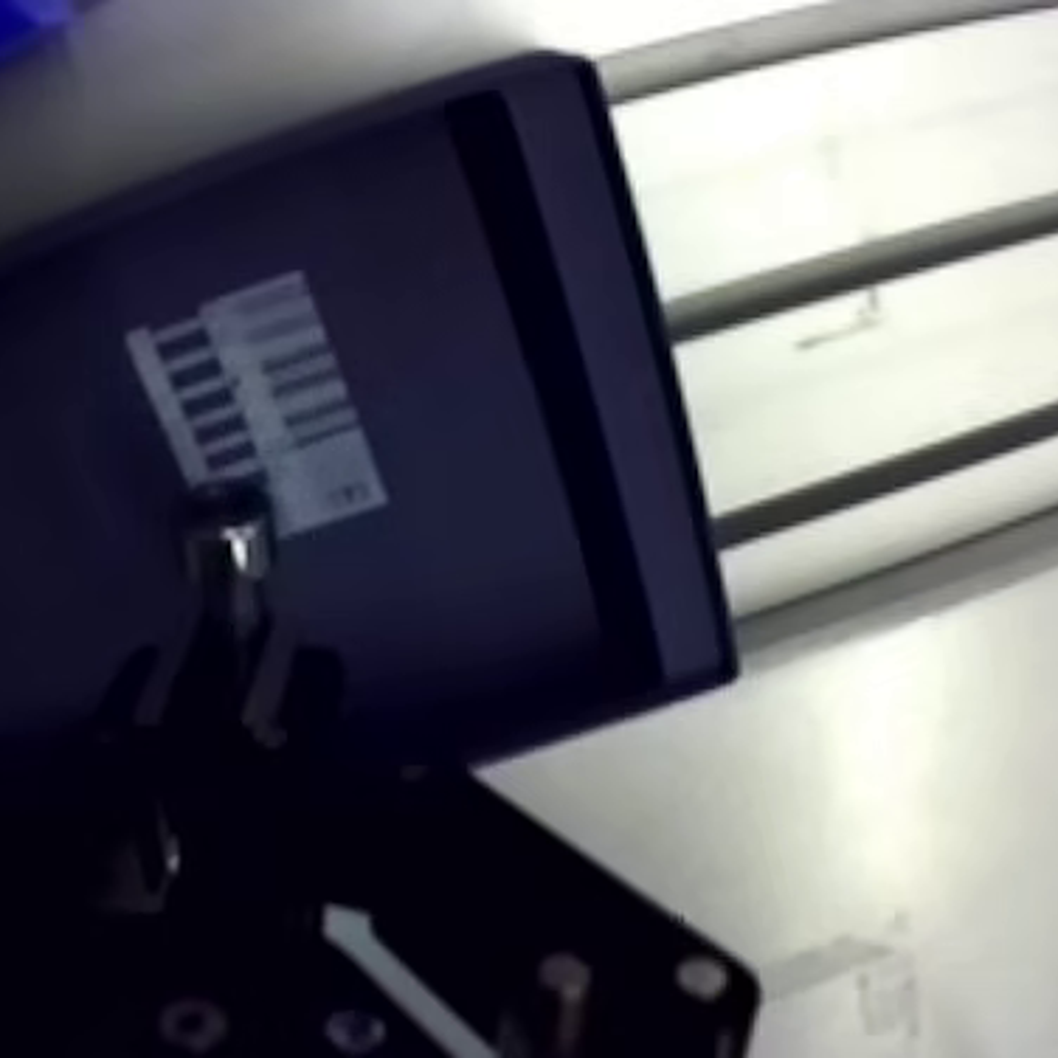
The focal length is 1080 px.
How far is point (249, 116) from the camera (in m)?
0.181
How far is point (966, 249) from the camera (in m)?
0.205
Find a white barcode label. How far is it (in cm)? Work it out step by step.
Position in the image: (237, 364)
Edges: (172, 450), (343, 385)
Size in pixels = sqrt((343 - 172)**2 + (450 - 385)**2) = 183 px
Real size ~ 3.6 cm
Depth = focal length * real size / size in pixels = 1080 * 3.6 / 183 = 21.2 cm
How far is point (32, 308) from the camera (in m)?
0.189
